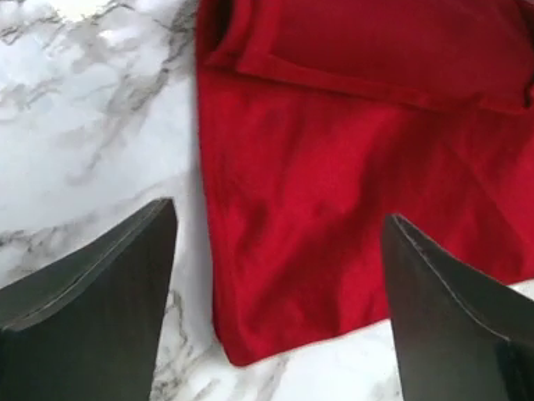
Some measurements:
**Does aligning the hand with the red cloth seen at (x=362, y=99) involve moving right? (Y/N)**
Y

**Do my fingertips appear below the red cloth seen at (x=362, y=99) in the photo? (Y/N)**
Y

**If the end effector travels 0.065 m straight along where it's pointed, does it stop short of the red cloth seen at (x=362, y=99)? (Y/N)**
Y

